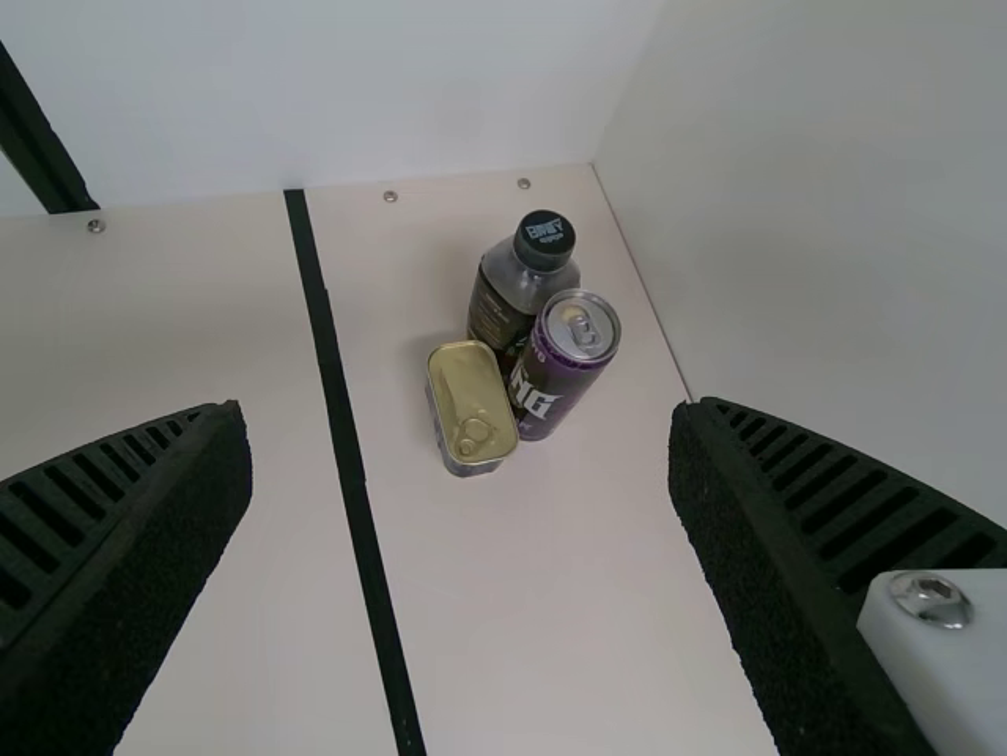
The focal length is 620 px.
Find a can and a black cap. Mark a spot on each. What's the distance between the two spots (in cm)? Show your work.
Can: at (571, 345), depth ≈ 39.8 cm
Black cap: at (543, 240), depth ≈ 40.9 cm
Gap across the image ≈ 7.2 cm
Depth gap = 40.9 - 39.8 = 1.1 cm
Straight-line distance = sqrt(gap across the image^2 + depth gap^2) = sqrt(7.2^2 + 1.1^2) = 7.3 cm
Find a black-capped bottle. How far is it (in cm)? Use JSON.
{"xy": [529, 266], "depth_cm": 42.0}
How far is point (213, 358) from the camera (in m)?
0.501
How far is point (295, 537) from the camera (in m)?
0.456
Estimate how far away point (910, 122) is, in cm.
33.8
